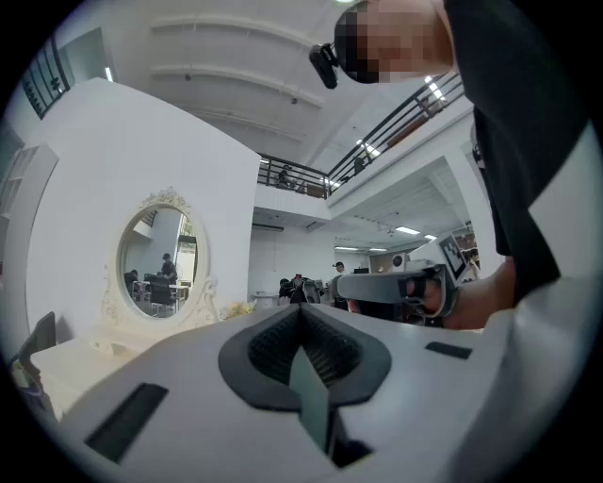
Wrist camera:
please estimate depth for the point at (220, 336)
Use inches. 2.4 inches
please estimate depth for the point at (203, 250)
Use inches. 24.0 inches
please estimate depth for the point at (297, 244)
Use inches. 163.9 inches
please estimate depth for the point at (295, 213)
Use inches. 115.5 inches
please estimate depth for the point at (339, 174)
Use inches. 132.0 inches
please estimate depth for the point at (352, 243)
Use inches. 203.0 inches
